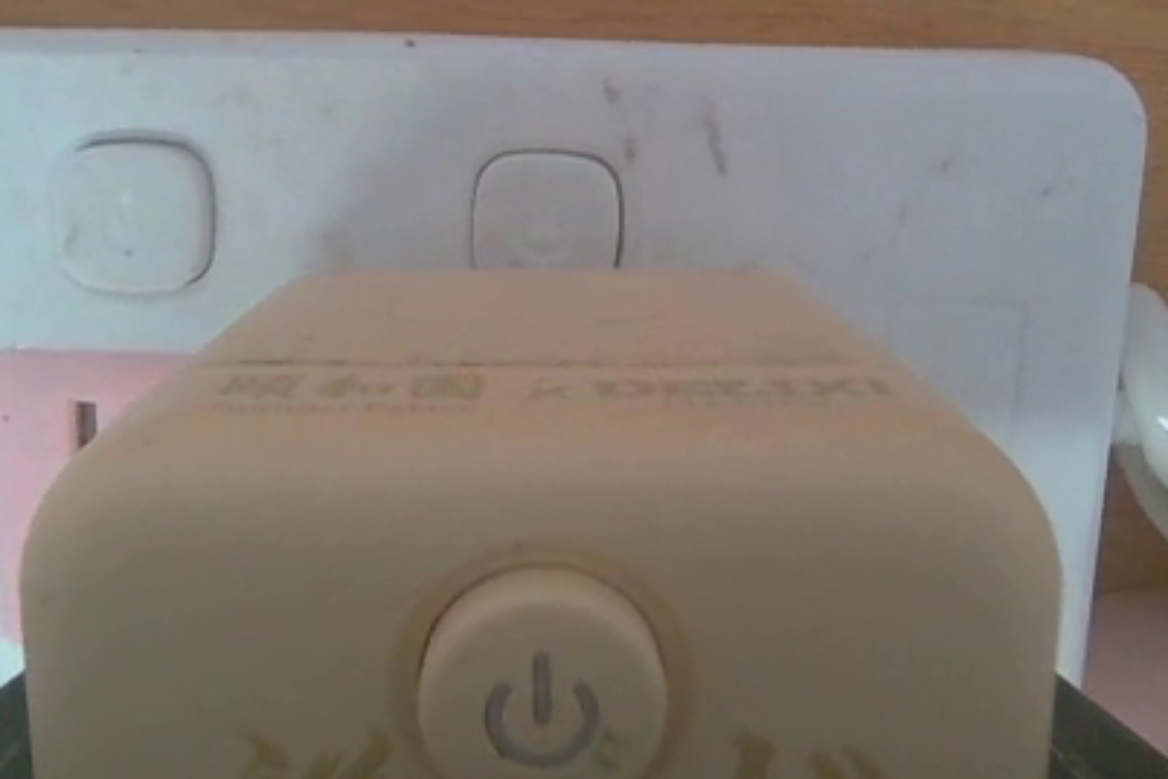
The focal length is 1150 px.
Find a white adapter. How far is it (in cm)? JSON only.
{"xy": [504, 617], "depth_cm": 5.7}
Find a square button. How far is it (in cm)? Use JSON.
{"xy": [135, 199], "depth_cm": 11.6}
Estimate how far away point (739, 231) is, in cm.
11.5
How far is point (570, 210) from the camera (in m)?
0.12
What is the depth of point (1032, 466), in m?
0.12
